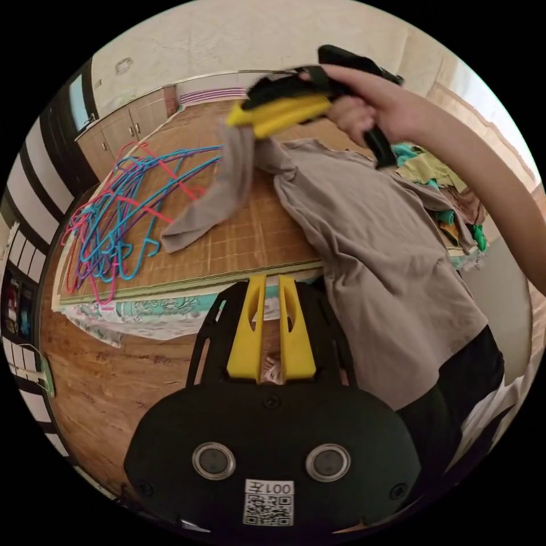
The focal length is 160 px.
What's the camera's distance to pixel <251, 213> in m? Just the number. Answer: 0.260
What depth would a depth sensor at the camera report for pixel <162, 194> in m? Just the number. Answer: 0.263
Tell me how far it is between pixel <145, 276> and pixel <162, 194>. In m, please. Just the number. Answer: 0.189
I want to know how far pixel <170, 309> is from the camera. In m, please. Just the number. Answer: 0.200
How far away does pixel <321, 222> sit from the point where this was shot in m? Just the number. Answer: 0.232
